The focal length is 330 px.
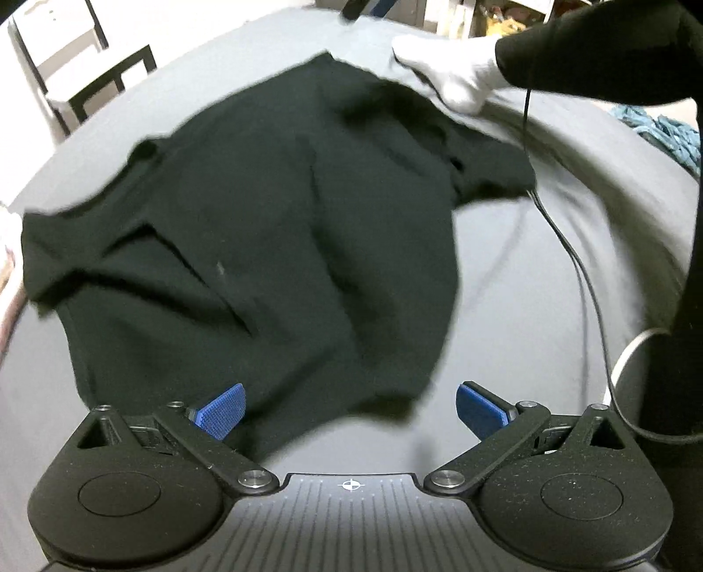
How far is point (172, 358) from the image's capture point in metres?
0.20

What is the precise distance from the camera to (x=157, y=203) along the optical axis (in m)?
0.26

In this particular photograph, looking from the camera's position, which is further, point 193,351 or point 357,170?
point 357,170

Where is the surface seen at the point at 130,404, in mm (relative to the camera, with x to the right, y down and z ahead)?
(-153, 68, 188)

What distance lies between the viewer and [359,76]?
36.9 centimetres

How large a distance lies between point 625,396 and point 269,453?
0.29m

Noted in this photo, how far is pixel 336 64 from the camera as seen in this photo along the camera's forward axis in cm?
38.9

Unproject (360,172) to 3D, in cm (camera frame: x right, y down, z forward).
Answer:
(1.1, -12.0, 28.1)

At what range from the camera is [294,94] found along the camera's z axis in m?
0.34

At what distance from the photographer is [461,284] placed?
0.24 m

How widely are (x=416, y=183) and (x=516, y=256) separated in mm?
109

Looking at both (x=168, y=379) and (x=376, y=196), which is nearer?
(x=168, y=379)

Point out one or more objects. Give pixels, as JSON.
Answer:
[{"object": "thin black cable", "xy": [567, 247]}]

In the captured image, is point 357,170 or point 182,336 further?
point 357,170

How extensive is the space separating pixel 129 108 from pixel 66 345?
391 mm

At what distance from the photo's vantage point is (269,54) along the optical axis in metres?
0.43

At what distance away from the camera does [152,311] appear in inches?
8.62

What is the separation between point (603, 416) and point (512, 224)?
0.24 metres
